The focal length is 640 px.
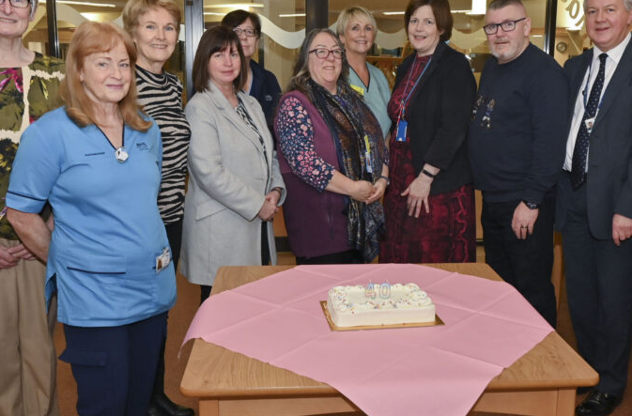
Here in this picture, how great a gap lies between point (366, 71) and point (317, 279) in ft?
5.16

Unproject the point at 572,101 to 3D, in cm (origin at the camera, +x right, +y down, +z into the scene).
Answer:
(109, -45, 259)

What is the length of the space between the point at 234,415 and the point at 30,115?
1.20 m

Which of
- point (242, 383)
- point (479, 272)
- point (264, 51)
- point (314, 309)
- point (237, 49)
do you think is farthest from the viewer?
point (264, 51)

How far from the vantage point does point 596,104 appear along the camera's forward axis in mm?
2478

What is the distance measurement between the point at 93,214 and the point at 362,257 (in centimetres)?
126

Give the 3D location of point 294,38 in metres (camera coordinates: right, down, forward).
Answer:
(-0.17, -1.39, 5.18)

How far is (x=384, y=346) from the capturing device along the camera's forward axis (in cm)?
150

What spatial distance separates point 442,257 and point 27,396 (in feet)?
5.42

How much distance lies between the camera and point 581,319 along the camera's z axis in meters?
2.74

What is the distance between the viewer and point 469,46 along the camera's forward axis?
17.6ft

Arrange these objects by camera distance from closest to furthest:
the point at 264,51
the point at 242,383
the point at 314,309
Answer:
the point at 242,383, the point at 314,309, the point at 264,51

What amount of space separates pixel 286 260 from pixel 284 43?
1.76 m

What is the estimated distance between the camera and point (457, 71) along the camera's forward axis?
107 inches

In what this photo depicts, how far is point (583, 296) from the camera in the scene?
2726 millimetres

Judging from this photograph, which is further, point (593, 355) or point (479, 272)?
point (593, 355)

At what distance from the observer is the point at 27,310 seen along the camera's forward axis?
221 centimetres

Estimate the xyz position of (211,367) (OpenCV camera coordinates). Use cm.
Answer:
(-22, 34, 143)

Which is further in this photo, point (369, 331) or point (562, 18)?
point (562, 18)

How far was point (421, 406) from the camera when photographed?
51.6 inches

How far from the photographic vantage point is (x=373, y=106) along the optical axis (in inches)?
122

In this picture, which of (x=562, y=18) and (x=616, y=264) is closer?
(x=616, y=264)

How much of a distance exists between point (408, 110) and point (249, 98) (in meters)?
0.69
